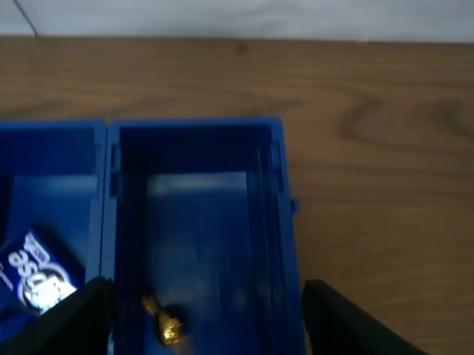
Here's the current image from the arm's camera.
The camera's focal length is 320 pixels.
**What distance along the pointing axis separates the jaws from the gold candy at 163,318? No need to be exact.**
69 millimeters

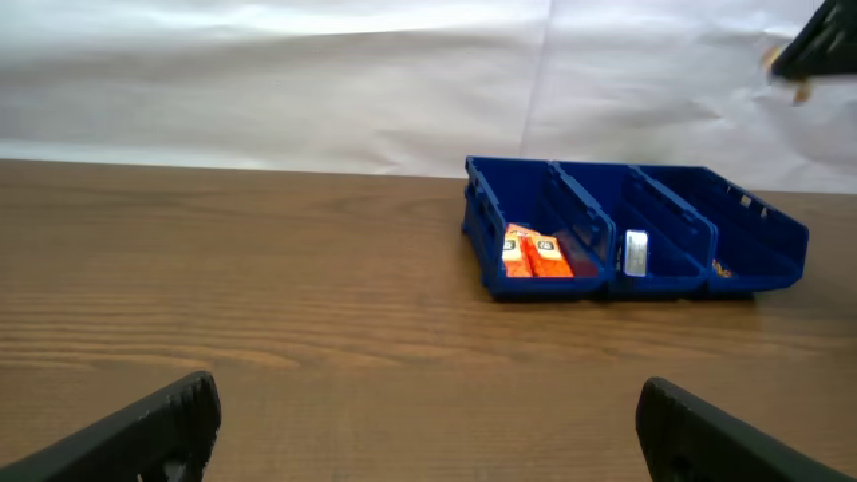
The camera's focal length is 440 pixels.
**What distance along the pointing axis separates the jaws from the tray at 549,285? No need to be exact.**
254 millimeters

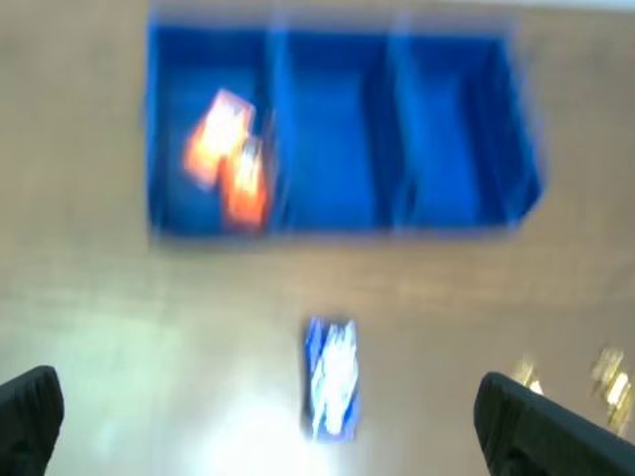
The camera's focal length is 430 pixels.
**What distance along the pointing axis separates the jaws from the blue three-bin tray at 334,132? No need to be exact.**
334 millimeters

